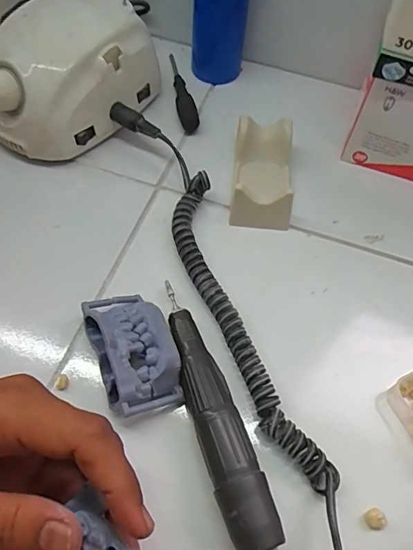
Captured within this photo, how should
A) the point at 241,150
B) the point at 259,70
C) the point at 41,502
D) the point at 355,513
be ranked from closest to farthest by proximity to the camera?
1. the point at 41,502
2. the point at 355,513
3. the point at 241,150
4. the point at 259,70

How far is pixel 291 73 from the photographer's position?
1.520 ft

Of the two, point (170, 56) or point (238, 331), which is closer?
point (238, 331)

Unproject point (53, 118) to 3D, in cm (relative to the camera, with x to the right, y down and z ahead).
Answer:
(-11.7, -12.0, 34.3)

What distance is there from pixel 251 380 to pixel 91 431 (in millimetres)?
115

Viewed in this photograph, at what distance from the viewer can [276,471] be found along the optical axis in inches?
10.48

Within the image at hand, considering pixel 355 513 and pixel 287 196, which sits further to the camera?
pixel 287 196

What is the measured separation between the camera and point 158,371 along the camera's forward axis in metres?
0.272

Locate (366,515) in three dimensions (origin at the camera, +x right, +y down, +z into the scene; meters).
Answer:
(0.090, 0.136, 0.254)

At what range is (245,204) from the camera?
34.2 cm

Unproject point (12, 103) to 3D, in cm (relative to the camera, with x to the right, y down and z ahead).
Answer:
(-14.5, -12.8, 33.5)

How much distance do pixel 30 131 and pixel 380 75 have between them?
0.261 meters

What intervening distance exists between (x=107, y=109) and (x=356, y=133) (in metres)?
0.205

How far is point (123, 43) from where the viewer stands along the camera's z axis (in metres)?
0.352

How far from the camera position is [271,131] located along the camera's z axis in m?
0.379

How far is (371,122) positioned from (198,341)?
0.732 feet

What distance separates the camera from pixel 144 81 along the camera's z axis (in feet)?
1.270

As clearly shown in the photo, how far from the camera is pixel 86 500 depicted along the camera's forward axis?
0.212 meters

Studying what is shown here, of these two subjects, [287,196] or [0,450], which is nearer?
[0,450]

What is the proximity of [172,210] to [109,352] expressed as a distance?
0.133 m

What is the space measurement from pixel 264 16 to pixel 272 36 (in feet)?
0.084

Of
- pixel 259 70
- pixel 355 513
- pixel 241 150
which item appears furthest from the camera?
pixel 259 70

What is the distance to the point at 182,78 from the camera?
0.431 meters
